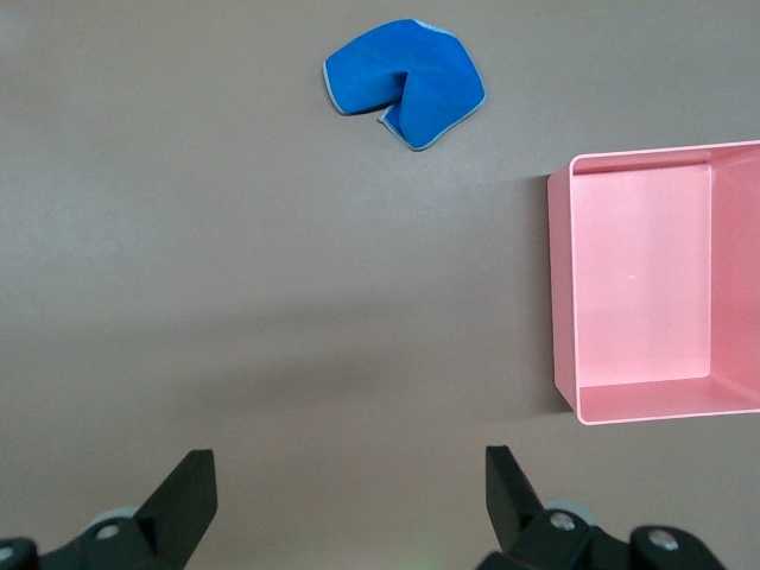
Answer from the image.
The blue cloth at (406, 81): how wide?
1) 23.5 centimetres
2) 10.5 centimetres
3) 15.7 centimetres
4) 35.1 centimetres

3) 15.7 centimetres

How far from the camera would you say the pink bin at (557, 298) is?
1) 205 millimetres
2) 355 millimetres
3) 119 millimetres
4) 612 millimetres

4) 612 millimetres

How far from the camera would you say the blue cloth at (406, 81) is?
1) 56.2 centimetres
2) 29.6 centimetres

1) 56.2 centimetres

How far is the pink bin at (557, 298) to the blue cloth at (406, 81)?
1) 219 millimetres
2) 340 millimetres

2) 340 millimetres

